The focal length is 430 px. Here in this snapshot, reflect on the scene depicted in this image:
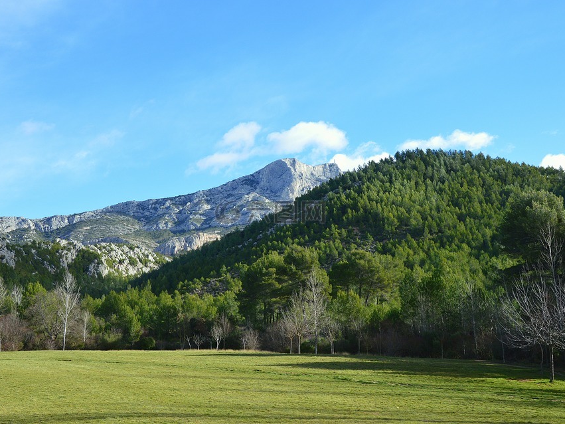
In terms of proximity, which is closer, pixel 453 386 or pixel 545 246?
pixel 453 386

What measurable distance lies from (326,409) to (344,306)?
164 ft

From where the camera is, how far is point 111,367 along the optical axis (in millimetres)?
33885

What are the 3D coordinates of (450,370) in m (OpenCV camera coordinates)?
(13.18, 12.47, 33.95)

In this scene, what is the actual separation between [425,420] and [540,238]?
1335 inches

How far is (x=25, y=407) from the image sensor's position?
16.4m

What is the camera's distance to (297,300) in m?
65.5

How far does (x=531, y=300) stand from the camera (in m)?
40.2

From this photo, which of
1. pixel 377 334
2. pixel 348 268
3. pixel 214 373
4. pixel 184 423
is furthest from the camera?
pixel 348 268

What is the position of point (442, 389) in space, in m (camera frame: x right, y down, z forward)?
(8.76, 9.72, 23.68)

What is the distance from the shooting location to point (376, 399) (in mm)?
19895

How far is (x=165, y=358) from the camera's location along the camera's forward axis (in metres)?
44.2

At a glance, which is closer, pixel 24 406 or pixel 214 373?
pixel 24 406

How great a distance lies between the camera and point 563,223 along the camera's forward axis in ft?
141

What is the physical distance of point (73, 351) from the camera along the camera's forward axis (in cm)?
5456

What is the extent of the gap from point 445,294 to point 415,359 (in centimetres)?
1770

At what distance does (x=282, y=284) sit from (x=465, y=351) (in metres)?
29.8

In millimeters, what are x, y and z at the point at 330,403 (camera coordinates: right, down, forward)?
(2056, 8259, 18515)

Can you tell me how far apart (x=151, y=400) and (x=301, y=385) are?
8.87 meters

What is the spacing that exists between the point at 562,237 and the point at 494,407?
31.1 meters

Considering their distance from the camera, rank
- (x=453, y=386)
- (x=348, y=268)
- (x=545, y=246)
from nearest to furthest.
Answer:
(x=453, y=386)
(x=545, y=246)
(x=348, y=268)

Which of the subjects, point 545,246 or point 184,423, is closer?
point 184,423

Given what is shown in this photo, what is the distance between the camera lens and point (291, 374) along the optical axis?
29.8 meters
